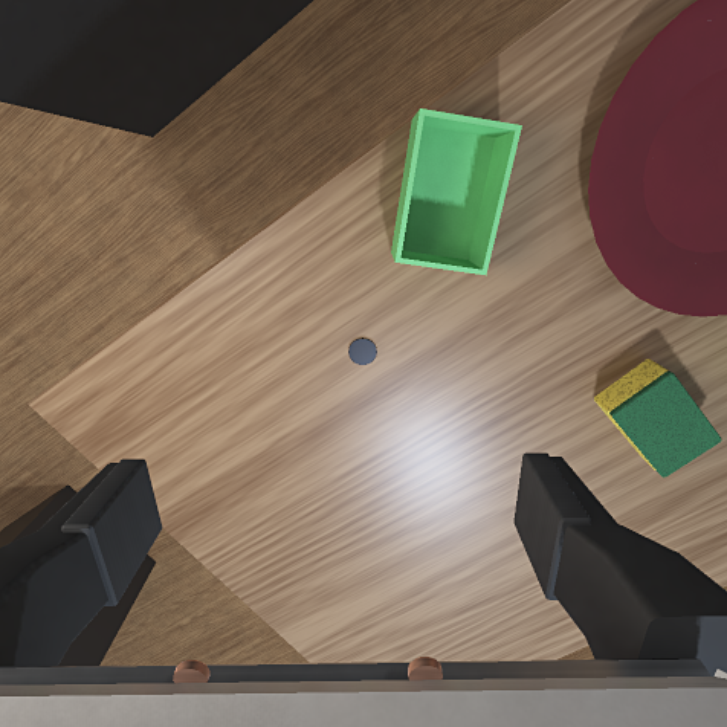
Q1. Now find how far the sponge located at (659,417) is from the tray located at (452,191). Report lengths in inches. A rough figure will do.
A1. Approx. 10 inches.

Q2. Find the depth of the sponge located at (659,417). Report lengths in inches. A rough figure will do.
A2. Approx. 14 inches.

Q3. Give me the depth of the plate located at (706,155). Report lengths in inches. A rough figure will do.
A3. Approx. 12 inches.

